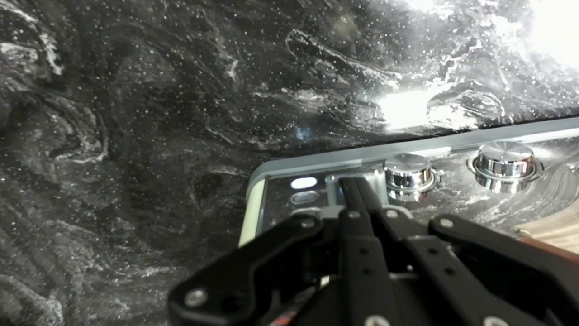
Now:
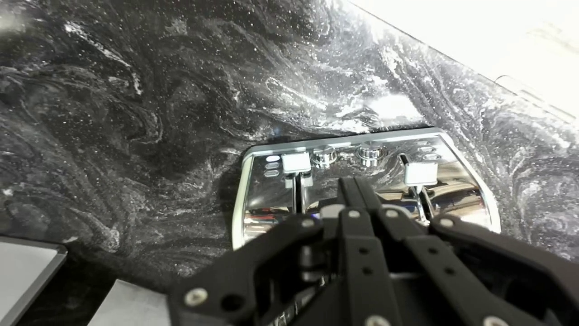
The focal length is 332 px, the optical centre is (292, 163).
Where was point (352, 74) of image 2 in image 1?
[453, 14]
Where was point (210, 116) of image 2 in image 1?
[187, 109]
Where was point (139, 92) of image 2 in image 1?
[58, 71]
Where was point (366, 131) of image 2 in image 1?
[472, 126]
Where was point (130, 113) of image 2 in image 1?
[48, 111]
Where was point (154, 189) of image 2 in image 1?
[105, 238]
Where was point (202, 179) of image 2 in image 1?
[183, 220]
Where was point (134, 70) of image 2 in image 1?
[43, 29]
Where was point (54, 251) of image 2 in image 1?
out of view
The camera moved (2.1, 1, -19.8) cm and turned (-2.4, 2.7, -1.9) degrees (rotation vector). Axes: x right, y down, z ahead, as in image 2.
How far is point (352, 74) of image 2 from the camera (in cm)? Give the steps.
Same point in image 1: (453, 14)
Lens distortion: small
Corrected for the turn = (453, 14) rotated by (2.4, -2.7, 1.9) degrees = (442, 6)
Shift in x = 442 - 352 = 90 px
Pixels from centre = 442 - 292 = 150 px
Depth = (focal length * move right - pixels from centre * move ahead) / shift = (332 * 2.1 - 150 * (-19.8)) / 90 = (697.2 - (-2970)) / 90 = 3667.2 / 90 = 40.7 cm
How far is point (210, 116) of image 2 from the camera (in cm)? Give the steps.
Same point in image 1: (187, 109)
Lens distortion: small
Corrected for the turn = (187, 109) rotated by (2.4, -2.7, 1.9) degrees = (171, 90)
Shift in x = 171 - 210 = -39 px
Pixels from centre = 171 - 292 = -121 px
Depth = (focal length * move right - pixels from centre * move ahead) / shift = (332 * 2.1 - (-121) * (-19.8)) / (-39) = (697.2 - 2395.8) / (-39) = -1698.6 / (-39) = 43.6 cm
